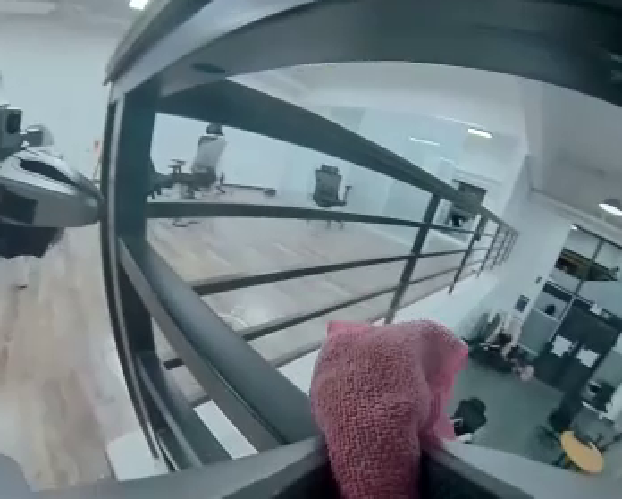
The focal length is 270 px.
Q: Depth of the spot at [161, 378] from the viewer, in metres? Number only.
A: 0.353
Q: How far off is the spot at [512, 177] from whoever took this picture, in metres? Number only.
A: 3.525
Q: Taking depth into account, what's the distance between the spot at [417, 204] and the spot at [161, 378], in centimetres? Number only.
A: 502.5
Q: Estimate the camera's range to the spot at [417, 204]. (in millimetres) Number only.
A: 4777
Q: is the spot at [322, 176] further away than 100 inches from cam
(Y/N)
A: Y
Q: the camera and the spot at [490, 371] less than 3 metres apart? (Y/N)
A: N
